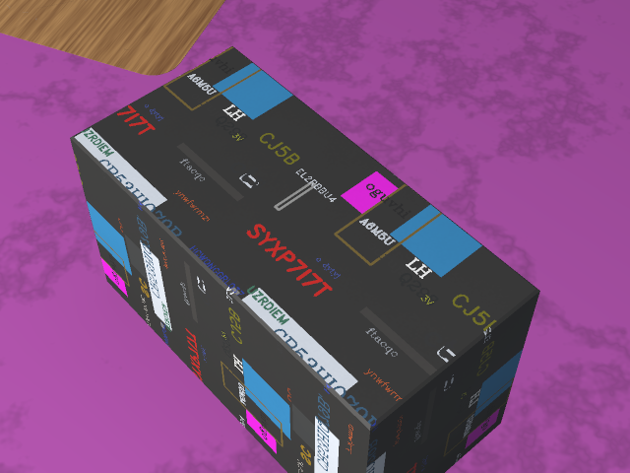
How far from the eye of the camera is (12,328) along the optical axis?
34.0 cm

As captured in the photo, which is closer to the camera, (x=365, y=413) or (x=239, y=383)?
(x=365, y=413)

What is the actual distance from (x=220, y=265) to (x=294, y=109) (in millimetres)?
60

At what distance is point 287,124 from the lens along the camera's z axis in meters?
0.30

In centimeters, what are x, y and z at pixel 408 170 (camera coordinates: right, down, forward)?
(3.5, -2.4, 38.4)

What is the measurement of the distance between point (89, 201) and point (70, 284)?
0.152ft

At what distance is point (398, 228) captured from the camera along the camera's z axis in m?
0.28

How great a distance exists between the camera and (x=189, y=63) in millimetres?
421

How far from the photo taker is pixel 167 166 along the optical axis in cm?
28.9

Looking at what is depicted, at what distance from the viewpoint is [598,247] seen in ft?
1.19

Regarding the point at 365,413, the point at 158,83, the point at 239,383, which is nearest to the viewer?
the point at 365,413

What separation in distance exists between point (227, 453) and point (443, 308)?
0.09 meters

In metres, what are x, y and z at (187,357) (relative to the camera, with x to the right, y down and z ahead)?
(-0.040, 0.038, 0.324)

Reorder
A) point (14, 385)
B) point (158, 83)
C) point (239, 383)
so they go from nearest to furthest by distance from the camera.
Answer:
point (239, 383)
point (14, 385)
point (158, 83)

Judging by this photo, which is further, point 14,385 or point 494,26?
point 494,26

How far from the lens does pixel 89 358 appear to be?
0.33 metres

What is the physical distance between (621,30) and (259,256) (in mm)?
238

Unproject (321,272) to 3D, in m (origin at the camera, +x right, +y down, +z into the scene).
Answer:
(0.002, 0.009, 0.266)

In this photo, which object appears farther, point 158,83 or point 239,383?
point 158,83

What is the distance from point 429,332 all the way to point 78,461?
0.401ft

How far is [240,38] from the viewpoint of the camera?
1.412 ft

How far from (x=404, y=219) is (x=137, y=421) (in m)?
0.11

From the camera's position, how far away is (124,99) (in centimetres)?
40.8
